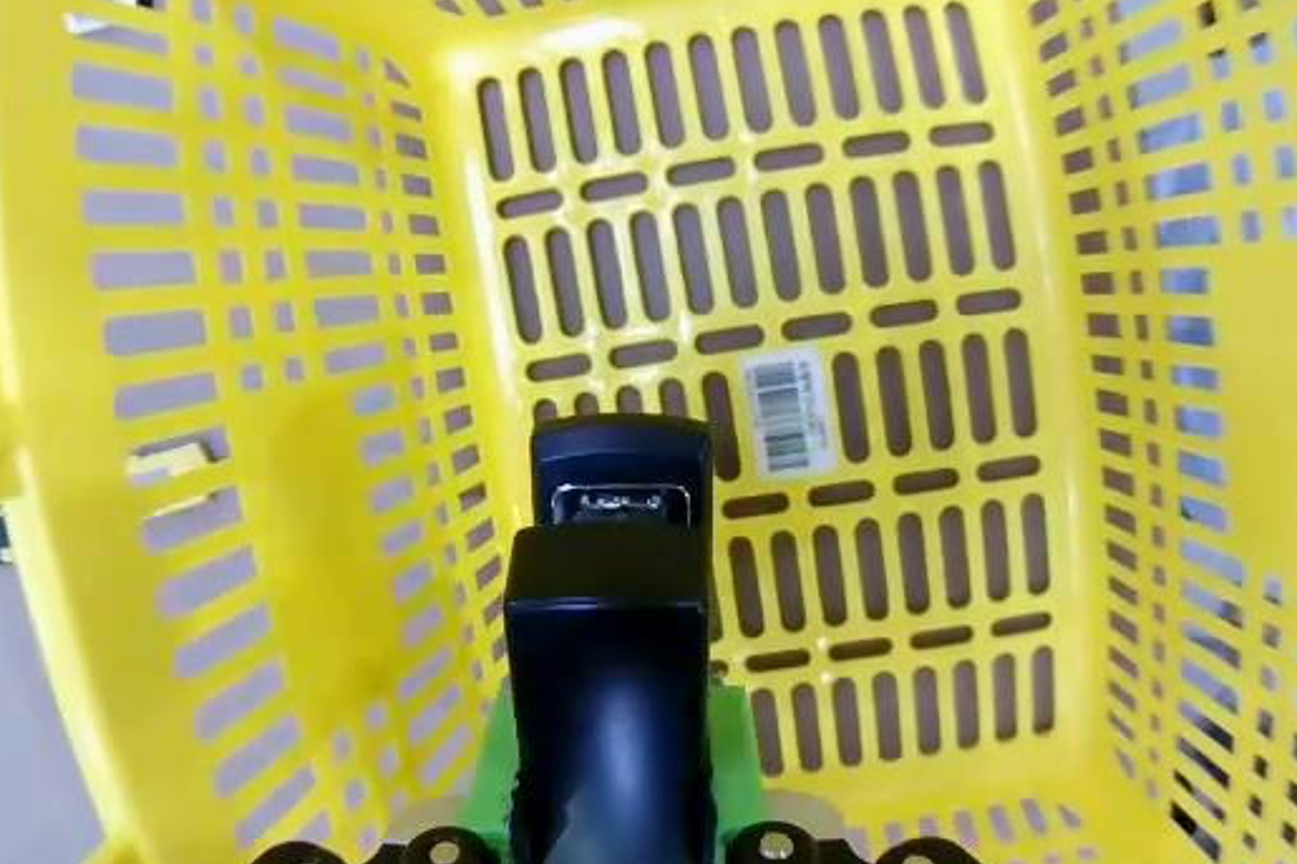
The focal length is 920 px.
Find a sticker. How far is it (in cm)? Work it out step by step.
Pixel: (784, 384)
Opposite edges: (780, 353), (799, 475)
Size in pixels = √((799 − 780)² + (475 − 353)²) = 123 px
True size ≈ 3.5 cm
Depth = focal length × true size / size in pixels = 920 × 3.5 / 123 = 26.2 cm
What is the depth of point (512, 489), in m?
0.267
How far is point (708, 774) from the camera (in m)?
0.126
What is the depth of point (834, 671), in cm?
26.7
